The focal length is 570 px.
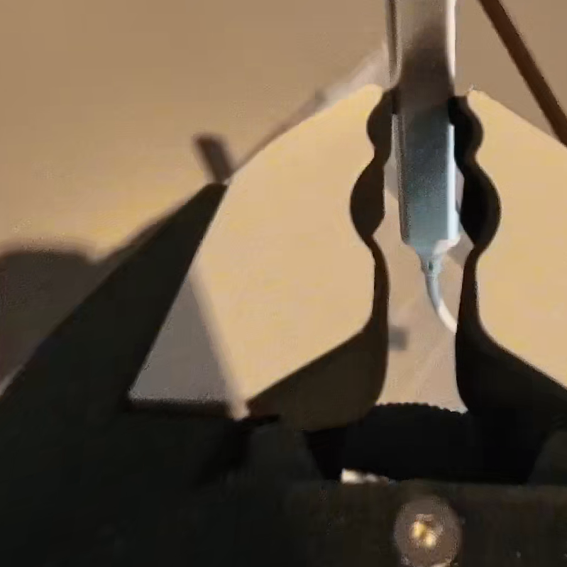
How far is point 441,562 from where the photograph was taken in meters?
0.06

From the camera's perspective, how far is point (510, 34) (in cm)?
39.2

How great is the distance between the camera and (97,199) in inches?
13.13

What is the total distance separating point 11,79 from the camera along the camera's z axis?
0.33 m

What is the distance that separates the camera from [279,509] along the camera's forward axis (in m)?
0.06

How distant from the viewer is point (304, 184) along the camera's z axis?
0.10 meters

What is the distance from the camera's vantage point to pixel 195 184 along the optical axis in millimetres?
343

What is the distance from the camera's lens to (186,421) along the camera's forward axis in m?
0.07

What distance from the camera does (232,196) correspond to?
9.7 cm
